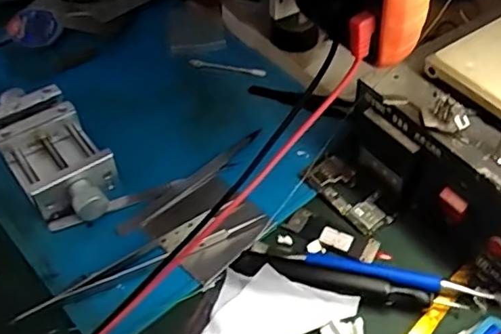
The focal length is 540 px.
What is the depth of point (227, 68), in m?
0.504
